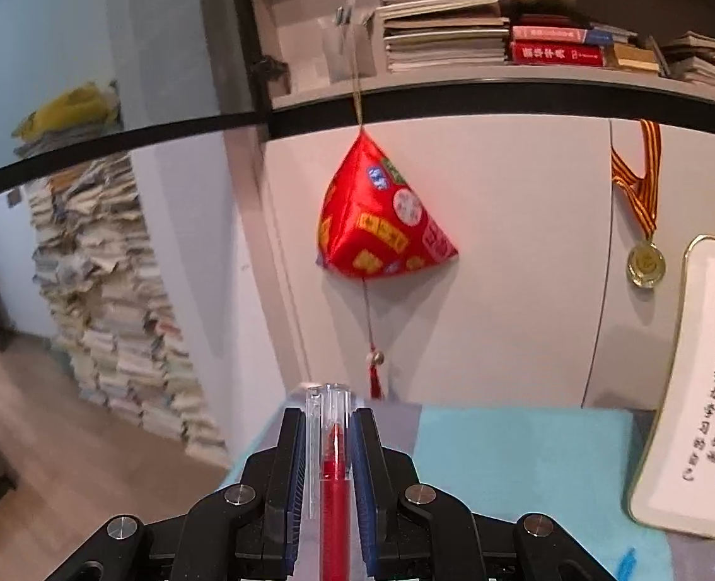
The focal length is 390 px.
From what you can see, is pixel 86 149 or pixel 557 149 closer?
pixel 86 149

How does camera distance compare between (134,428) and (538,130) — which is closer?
(538,130)

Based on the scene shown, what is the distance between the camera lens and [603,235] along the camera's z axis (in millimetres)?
460

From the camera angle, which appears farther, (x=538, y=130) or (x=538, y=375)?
(x=538, y=375)

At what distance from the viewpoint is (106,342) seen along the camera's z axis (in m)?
1.062

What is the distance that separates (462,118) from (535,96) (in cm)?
11.0

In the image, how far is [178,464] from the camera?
1.007 metres

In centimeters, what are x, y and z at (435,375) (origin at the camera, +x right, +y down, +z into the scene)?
(13.5, 14.3, 64.7)

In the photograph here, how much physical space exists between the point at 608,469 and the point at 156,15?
73.7 cm

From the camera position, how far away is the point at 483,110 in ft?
1.531

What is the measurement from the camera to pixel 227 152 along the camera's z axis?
0.533m

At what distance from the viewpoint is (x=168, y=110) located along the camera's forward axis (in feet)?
1.338

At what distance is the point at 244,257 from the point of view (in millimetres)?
598

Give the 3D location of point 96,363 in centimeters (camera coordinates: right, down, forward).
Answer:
(-93.1, 24.7, 114.9)

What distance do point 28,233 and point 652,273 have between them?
2.478 metres

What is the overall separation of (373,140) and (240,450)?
0.750m

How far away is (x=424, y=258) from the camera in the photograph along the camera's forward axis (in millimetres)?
510

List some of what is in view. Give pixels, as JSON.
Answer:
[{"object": "red pen", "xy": [333, 531]}]
